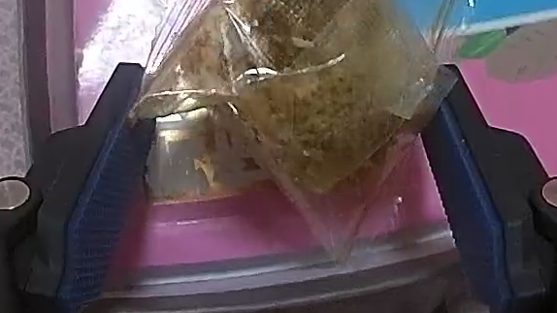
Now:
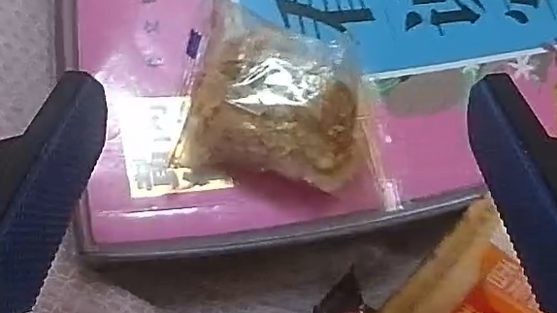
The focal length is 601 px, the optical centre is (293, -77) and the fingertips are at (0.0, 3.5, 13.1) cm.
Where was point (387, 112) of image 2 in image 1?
[490, 77]
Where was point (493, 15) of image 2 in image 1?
out of view
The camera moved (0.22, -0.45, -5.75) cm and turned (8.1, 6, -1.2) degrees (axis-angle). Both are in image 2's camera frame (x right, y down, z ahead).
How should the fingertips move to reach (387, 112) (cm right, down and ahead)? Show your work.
Match in image 1: (490, 77)
Lens distortion: significant, but it mostly cancels in the depth
Corrected for the turn = (490, 77) rotated by (-8.1, -6, 1.2) degrees = (426, 169)
Parallax in y = 169 - 112 = 57 px
Pixels from centre = 169 - (-77) = 246 px
Depth = (focal length × move down - pixels from centre × move ahead) / parallax = (601 × (-0.45) - 246 × (-5.75)) / 57 = (-270.45 - (-1414.5)) / 57 = 1144.05 / 57 = 20.1 cm
Right of the camera ≈ 3.3 cm
Down from the camera ≈ 6.6 cm
Offset = (right, down, depth) - fingertips = (3.3, 6.6, 20.1) - (0.0, 3.5, 13.1) = (3.3, 3.1, 7.0) cm
Would the fingertips close on that exact spot? no
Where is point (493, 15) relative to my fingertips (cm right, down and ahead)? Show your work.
Match in image 1: out of view, so can't triangulate
Depth ≈ 24.2 cm
Right of the camera ≈ 8.5 cm
Down from the camera ≈ 3.9 cm
Offset = (right, down, depth) - fingertips = (8.5, 3.9, 24.2) - (0.0, 3.5, 13.1) = (8.5, 0.4, 11.1) cm
Would the fingertips close on that exact spot? no
